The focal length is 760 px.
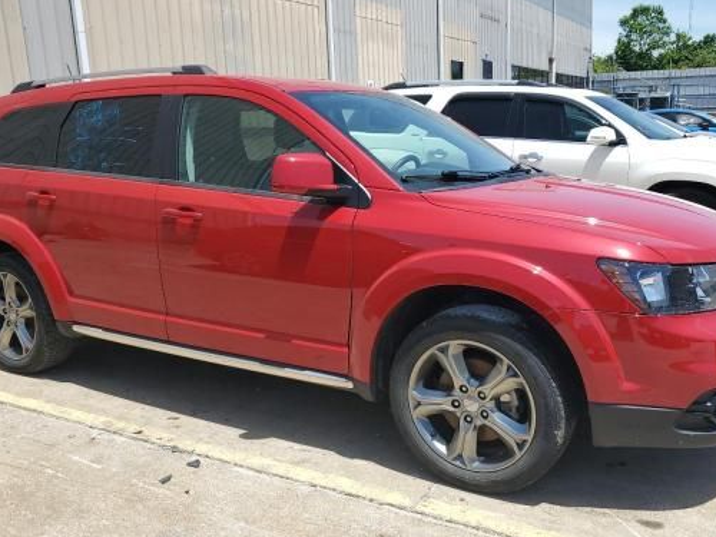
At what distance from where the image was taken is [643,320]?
9.27 feet

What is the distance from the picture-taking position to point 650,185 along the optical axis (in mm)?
7247

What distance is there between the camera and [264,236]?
11.8 feet

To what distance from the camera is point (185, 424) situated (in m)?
4.05

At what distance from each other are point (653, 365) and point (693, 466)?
0.95m

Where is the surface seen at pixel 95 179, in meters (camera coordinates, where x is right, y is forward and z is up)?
(-1.46, 4.22, 0.49)

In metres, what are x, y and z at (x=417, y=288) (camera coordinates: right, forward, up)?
(0.25, 3.20, -0.09)

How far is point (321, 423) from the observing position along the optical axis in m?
4.04

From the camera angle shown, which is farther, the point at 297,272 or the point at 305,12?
the point at 305,12

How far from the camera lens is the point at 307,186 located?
3290mm

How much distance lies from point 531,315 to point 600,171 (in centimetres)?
478

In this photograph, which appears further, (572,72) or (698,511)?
(572,72)

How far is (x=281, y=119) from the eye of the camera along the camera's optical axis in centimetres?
371

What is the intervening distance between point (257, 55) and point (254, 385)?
11.0 m

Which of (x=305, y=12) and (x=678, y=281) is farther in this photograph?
(x=305, y=12)

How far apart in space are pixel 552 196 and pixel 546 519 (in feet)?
4.65

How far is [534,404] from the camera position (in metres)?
3.03

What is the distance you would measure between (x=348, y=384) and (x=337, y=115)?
1.32 metres

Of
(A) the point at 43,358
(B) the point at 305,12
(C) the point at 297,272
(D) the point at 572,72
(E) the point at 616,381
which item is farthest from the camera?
(D) the point at 572,72

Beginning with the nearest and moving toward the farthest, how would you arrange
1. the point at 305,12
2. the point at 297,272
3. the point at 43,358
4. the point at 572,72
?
the point at 297,272
the point at 43,358
the point at 305,12
the point at 572,72

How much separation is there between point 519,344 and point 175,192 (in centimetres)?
195

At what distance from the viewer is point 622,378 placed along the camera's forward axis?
2.88 metres

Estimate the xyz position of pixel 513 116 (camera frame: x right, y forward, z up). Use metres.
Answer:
(1.61, 7.88, 1.58)
